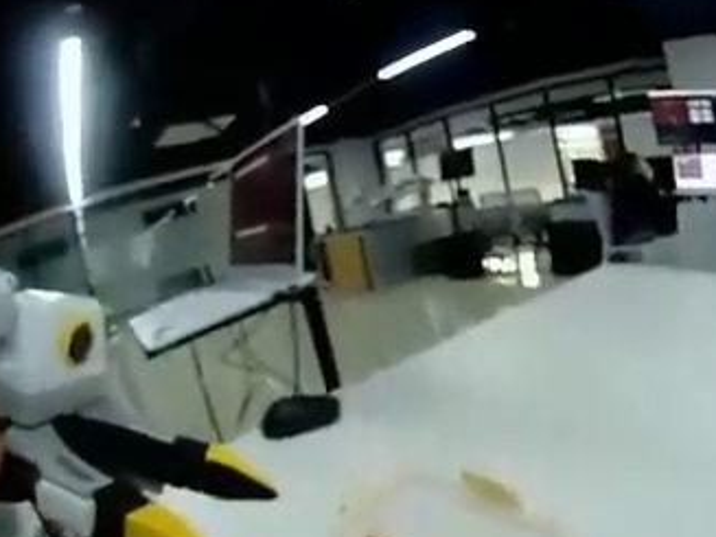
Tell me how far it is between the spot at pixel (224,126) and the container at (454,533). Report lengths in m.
~5.39 m.

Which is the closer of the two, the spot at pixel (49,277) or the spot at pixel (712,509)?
The spot at pixel (712,509).

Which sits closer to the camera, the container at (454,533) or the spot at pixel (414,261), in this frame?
The container at (454,533).

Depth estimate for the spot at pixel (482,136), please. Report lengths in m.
~5.38 m.

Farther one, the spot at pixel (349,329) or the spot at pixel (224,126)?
The spot at pixel (224,126).

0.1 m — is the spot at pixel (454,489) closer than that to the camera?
No.

